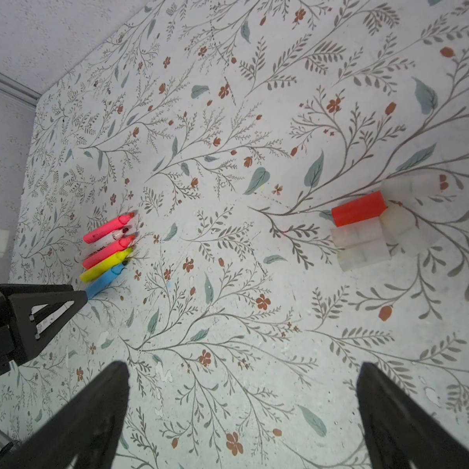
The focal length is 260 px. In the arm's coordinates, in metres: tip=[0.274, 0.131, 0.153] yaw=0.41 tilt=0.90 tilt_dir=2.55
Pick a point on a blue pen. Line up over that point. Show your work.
Blue pen: pixel (98, 285)
Going straight down, the gripper lands at: (339, 334)
Gap right in the image: about -0.330 m
Gap up in the image: about 0.045 m
Image right, in the arm's axes = (cos(yaw), sin(yaw)) = (cos(0.41), sin(0.41)) = (0.917, 0.399)
Image up, in the arm's axes = (-sin(yaw), cos(yaw)) = (-0.399, 0.917)
Move = gap right * image right + gap up * image up = -0.330 * (0.917, 0.399) + 0.045 * (-0.399, 0.917) = (-0.321, -0.090) m
New position = tip + move = (0.274, 0.131) + (-0.321, -0.090) = (-0.047, 0.041) m
Length of the move = sqrt((-0.321)^2 + (-0.090)^2) = 0.333 m
Already lined up (within 0.02 m)? 0.333 >= 0.02, so no
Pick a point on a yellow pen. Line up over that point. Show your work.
Yellow pen: pixel (114, 259)
Going straight down, the gripper lands at: (339, 334)
Gap right in the image: about -0.295 m
Gap up in the image: about 0.078 m
Image right, in the arm's axes = (cos(yaw), sin(yaw)) = (cos(0.41), sin(0.41)) = (0.917, 0.399)
Image up, in the arm's axes = (-sin(yaw), cos(yaw)) = (-0.399, 0.917)
Move = gap right * image right + gap up * image up = -0.295 * (0.917, 0.399) + 0.078 * (-0.399, 0.917) = (-0.302, -0.046) m
New position = tip + move = (0.274, 0.131) + (-0.302, -0.046) = (-0.028, 0.085) m
Length of the move = sqrt((-0.302)^2 + (-0.046)^2) = 0.305 m
Already lined up (within 0.02 m)? 0.305 >= 0.02, so no
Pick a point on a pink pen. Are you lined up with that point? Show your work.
Pink pen: pixel (117, 223)
Going straight down, the gripper lands at: (339, 334)
Gap right in the image: about -0.295 m
Gap up in the image: about 0.126 m
Image right, in the arm's axes = (cos(yaw), sin(yaw)) = (cos(0.41), sin(0.41)) = (0.917, 0.399)
Image up, in the arm's axes = (-sin(yaw), cos(yaw)) = (-0.399, 0.917)
Move = gap right * image right + gap up * image up = -0.295 * (0.917, 0.399) + 0.126 * (-0.399, 0.917) = (-0.321, -0.002) m
New position = tip + move = (0.274, 0.131) + (-0.321, -0.002) = (-0.047, 0.129) m
Length of the move = sqrt((-0.321)^2 + (-0.002)^2) = 0.321 m
Lined up (within 0.02 m)? 0.321 >= 0.02, so no
